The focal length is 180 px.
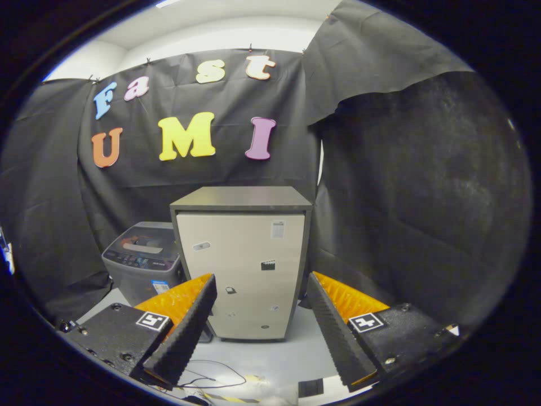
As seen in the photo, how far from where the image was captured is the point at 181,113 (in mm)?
880

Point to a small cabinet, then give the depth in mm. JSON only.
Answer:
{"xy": [244, 265], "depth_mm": 513}

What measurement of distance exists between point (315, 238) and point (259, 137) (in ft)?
2.547

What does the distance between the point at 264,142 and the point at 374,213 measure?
75.6 centimetres

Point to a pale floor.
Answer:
[289,355]

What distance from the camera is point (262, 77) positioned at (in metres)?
0.877

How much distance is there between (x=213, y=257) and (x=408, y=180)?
0.618 m

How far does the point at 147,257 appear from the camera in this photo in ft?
1.627

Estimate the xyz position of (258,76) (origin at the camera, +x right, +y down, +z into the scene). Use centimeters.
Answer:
(-6.7, -91.5, 87.3)

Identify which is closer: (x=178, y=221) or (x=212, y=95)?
(x=178, y=221)

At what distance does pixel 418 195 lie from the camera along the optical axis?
14.32 inches

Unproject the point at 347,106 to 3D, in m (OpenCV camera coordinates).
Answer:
(0.325, -0.459, 0.602)

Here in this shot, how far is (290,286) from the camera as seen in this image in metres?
0.560

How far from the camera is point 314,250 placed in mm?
1080

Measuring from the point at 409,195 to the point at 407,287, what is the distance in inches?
13.49

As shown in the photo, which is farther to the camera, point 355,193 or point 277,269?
point 355,193

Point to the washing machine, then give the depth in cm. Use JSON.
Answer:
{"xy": [143, 259], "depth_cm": 48.3}

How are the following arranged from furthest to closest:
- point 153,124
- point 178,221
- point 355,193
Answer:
point 153,124
point 355,193
point 178,221

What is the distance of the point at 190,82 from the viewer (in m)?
0.818

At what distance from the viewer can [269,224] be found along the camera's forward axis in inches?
19.09
